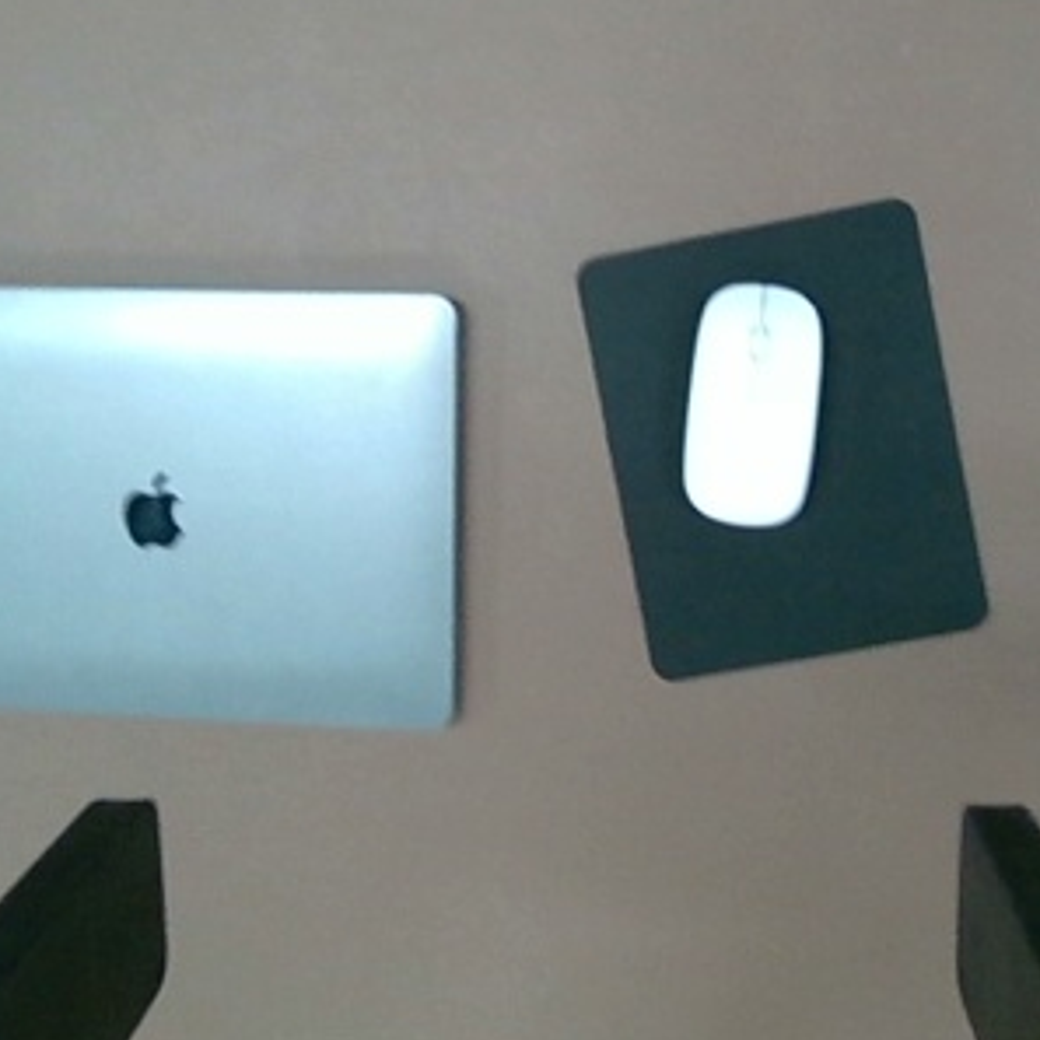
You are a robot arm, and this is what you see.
What's the minimum gripper opening that fits around the white mouse at (754, 379)? Roughly is fine. Use a full sentence.

The white mouse at (754, 379) is roughly 6 cm across.

How big is the white mouse at (754, 379) along its longest side? Roughly is fine. Use a full sentence.

The longest visible dimension of the white mouse at (754, 379) is 11 cm.

Depth estimate for the silver laptop at (155, 502), please. Roughly is fine. Use a full sentence.

Seen from the camera, the silver laptop at (155, 502) lies at a depth of 66 cm.

Depth reading at the white mouse at (754, 379)? Roughly is fine. Use a full sentence.

The range from the camera to the white mouse at (754, 379) is 62 cm.

